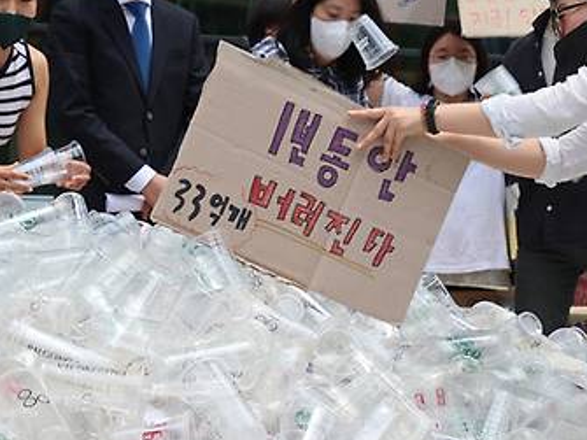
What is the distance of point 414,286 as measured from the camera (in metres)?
3.80

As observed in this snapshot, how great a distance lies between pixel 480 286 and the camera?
602 centimetres

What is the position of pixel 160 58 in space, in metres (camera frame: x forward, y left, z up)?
(5.41, 0.43, 0.52)

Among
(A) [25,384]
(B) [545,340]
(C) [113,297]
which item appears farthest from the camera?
(B) [545,340]

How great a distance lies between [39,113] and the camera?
4.98m

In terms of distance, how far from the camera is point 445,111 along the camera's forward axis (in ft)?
12.5

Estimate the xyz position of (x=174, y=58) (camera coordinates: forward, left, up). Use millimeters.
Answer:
(5453, 385, 521)

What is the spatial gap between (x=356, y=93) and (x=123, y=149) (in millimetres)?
811

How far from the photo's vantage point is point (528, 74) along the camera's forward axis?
5.35 metres

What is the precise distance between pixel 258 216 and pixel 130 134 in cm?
163

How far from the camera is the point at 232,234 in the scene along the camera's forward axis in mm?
3834

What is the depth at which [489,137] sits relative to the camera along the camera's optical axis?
394 cm

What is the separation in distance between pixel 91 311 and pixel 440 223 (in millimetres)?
991

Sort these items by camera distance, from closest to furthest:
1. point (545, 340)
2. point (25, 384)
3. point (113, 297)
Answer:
point (25, 384)
point (113, 297)
point (545, 340)

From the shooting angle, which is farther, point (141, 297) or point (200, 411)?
point (141, 297)

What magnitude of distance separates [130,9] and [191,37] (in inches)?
9.9

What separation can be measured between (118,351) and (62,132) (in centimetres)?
252

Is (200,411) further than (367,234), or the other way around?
(367,234)

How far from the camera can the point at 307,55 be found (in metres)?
5.39

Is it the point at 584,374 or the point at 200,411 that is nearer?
the point at 200,411

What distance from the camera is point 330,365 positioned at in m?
3.22

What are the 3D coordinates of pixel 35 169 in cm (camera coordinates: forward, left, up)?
(446, 68, 13)

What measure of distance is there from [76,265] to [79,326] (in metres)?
0.37
